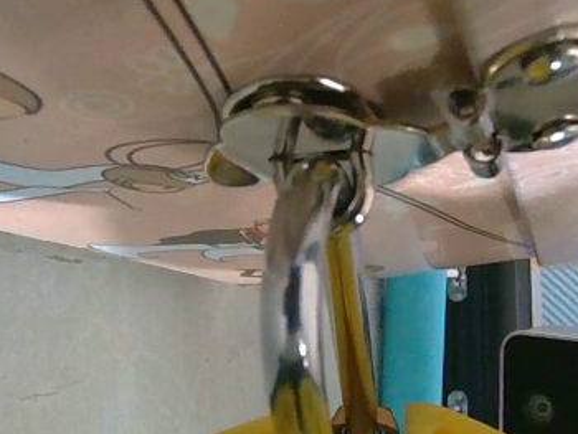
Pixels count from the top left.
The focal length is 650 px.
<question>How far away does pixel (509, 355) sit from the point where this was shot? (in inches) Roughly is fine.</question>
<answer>Approx. 7 in</answer>
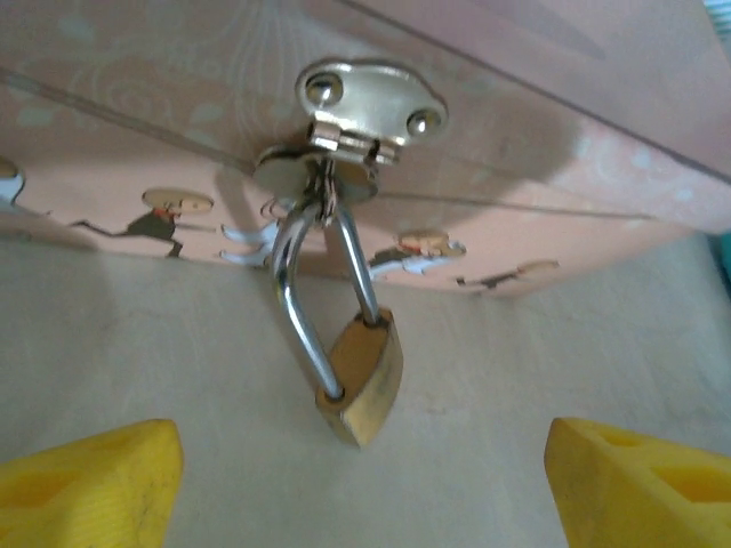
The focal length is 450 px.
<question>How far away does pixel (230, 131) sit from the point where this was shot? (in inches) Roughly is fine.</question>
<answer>Approx. 3 in</answer>
